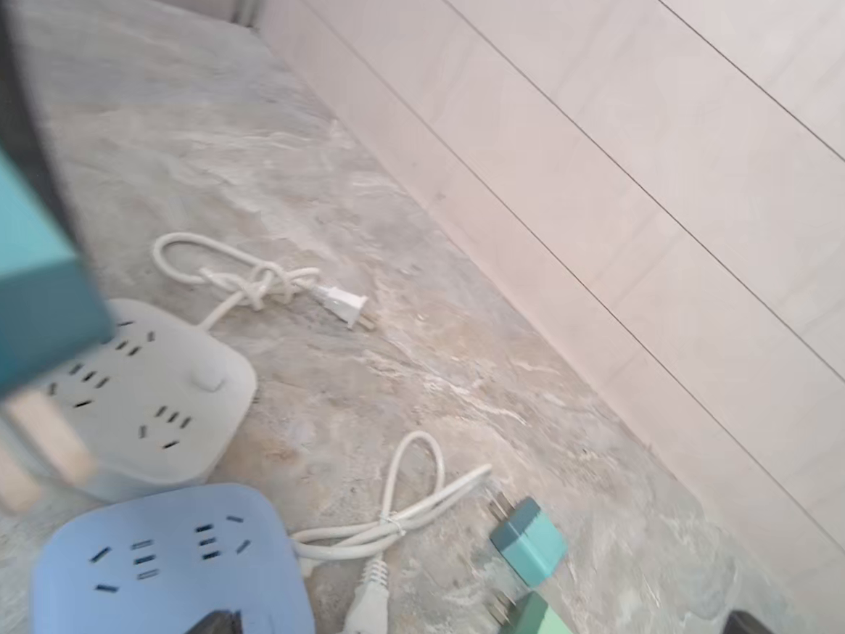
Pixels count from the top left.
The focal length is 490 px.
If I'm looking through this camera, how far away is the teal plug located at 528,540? The depth is 348 millimetres.
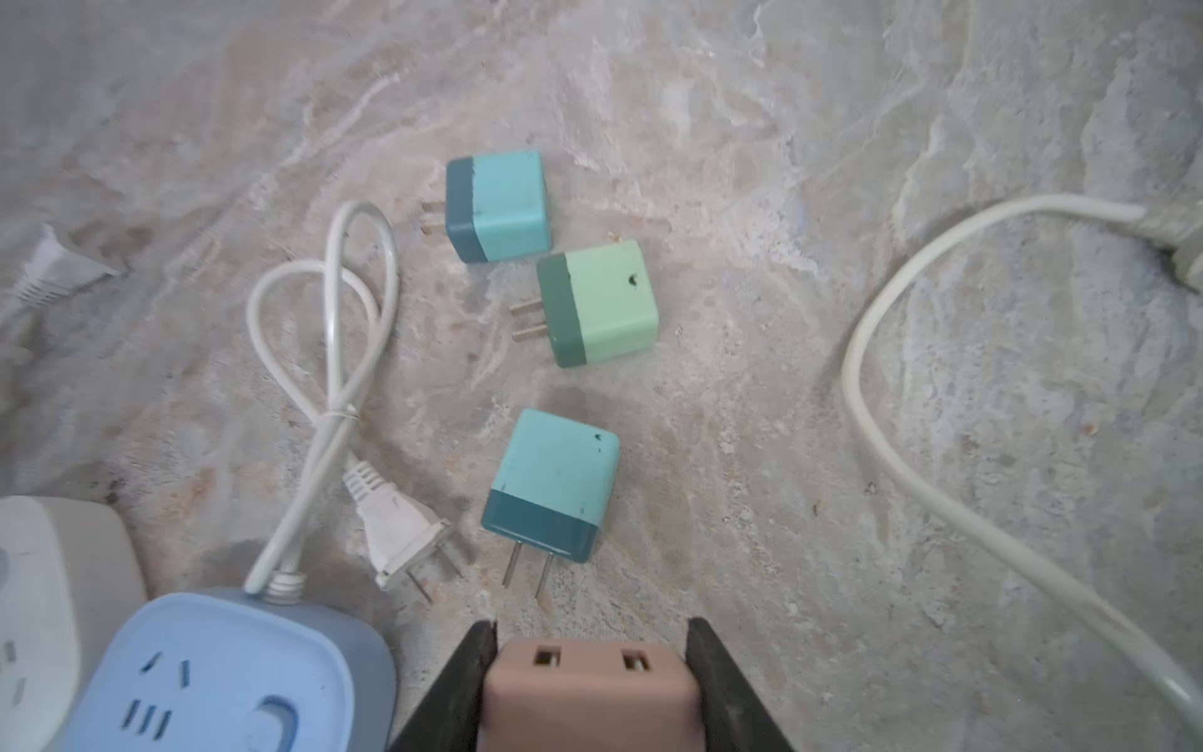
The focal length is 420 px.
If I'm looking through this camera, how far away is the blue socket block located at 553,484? The depth is 150 millimetres.
